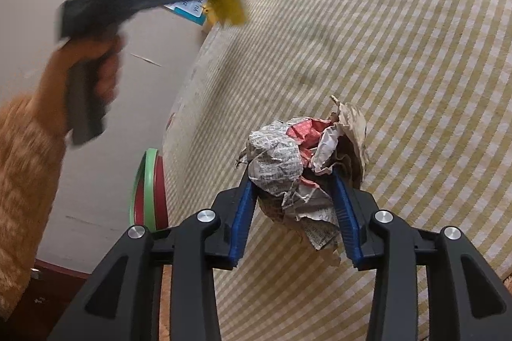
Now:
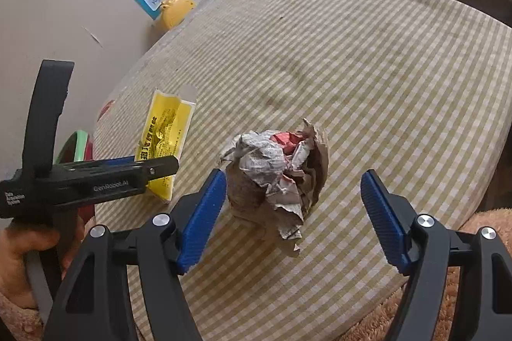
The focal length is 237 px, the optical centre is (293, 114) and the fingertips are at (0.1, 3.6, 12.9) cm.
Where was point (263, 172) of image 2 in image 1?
[275, 180]
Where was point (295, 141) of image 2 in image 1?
[320, 128]
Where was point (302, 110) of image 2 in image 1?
[336, 83]
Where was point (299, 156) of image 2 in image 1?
[324, 149]
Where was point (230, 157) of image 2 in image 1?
[244, 160]
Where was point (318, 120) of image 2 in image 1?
[357, 92]
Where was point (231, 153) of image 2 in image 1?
[245, 156]
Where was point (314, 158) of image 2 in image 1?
[348, 145]
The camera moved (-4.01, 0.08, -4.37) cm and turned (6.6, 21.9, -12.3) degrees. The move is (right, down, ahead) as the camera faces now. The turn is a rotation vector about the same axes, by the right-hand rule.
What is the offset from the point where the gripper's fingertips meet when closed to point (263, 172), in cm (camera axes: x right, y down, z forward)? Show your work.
In image 1: (275, 180)
Lens distortion: small
Corrected for the turn = (275, 180) rotated by (-6.6, -21.9, 12.3) degrees = (153, 204)
Shift in x = 153 - 263 = -110 px
Pixels from centre = 153 - 293 = -140 px
Depth = (focal length * move right - pixels from centre * move ahead) / shift = (237 * (-4.01) - (-140) * (-4.37)) / (-110) = (-950.37 - 611.8) / (-110) = -1562.17 / (-110) = 14.2 cm
Right of the camera = (x - centre x) * depth / focal length = (263 - 293) * 14.2 / 237 = -1.8 cm
Down from the camera = (y - centre y) * depth / focal length = (172 - 114) * 14.2 / 237 = 3.5 cm
Offset = (right, down, depth) - fingertips = (-1.8, 3.5, 14.2) - (0.1, 3.6, 12.9) = (-1.9, -0.1, 1.3) cm
Between the fingers? maybe
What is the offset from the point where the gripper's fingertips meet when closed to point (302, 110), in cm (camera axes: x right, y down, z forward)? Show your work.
In image 1: (336, 83)
Lens distortion: small
Corrected for the turn = (336, 83) rotated by (-6.6, -21.9, 12.3) degrees = (248, 111)
Shift in x = 248 - 302 = -54 px
Pixels from centre = 248 - 293 = -45 px
Depth = (focal length * move right - pixels from centre * move ahead) / shift = (237 * (-4.01) - (-45) * (-4.37)) / (-54) = (-950.37 - 196.65) / (-54) = -1147.02 / (-54) = 21.2 cm
Right of the camera = (x - centre x) * depth / focal length = (302 - 293) * 21.2 / 237 = 0.8 cm
Down from the camera = (y - centre y) * depth / focal length = (110 - 114) * 21.2 / 237 = -0.4 cm
Offset = (right, down, depth) - fingertips = (0.8, -0.4, 21.2) - (0.1, 3.6, 12.9) = (0.7, -4.0, 8.3) cm
Between the fingers? no
